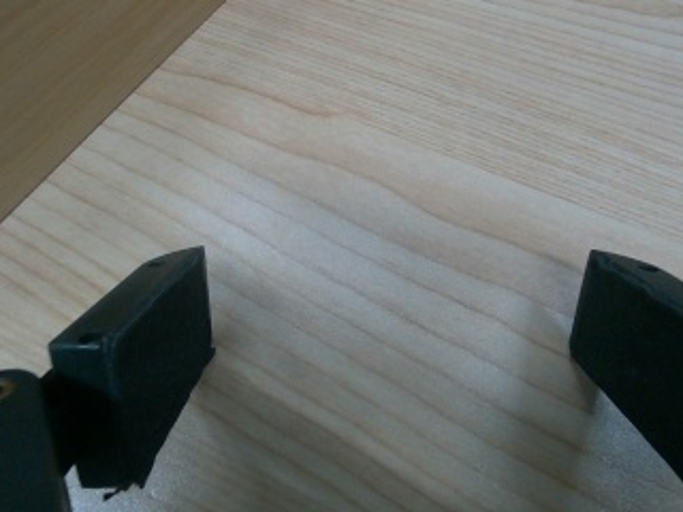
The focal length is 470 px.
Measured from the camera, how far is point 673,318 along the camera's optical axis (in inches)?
2.65

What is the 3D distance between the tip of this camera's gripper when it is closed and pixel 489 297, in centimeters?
2.6

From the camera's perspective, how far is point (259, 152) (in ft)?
0.431

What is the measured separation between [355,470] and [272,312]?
0.128ft

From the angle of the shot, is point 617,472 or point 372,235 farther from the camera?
point 372,235

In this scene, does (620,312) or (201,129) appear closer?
(620,312)

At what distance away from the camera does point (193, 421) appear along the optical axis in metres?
0.099

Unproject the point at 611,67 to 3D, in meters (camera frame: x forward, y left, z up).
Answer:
(0.141, -0.083, 0.058)

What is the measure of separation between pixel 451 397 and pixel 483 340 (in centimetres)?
1.5

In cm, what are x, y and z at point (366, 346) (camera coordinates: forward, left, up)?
(10.4, -0.6, -2.0)

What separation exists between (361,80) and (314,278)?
2.69 inches

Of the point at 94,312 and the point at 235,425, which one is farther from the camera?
the point at 235,425

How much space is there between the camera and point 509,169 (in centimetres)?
12.5

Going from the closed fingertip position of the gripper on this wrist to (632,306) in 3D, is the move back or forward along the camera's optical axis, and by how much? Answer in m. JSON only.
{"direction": "back", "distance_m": 0.038}

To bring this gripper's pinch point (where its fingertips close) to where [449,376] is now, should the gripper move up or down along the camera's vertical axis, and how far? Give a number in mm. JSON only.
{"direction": "down", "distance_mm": 20}

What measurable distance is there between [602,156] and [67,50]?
145 mm

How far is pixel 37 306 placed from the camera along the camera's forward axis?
0.368 feet

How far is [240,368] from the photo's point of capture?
4.07 inches

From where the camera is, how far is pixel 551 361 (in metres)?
0.101

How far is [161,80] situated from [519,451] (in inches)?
5.63

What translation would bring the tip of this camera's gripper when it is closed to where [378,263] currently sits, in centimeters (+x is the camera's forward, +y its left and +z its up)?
(0.2, 0.1, 0.5)

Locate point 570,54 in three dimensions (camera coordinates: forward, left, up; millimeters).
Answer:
(145, -72, 64)

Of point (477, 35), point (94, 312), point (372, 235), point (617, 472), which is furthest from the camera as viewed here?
point (477, 35)

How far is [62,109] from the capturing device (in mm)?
125

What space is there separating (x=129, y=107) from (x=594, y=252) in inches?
5.21

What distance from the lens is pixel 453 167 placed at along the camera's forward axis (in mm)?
126

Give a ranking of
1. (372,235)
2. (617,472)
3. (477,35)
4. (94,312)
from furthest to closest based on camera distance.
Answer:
(477,35) > (372,235) > (617,472) > (94,312)
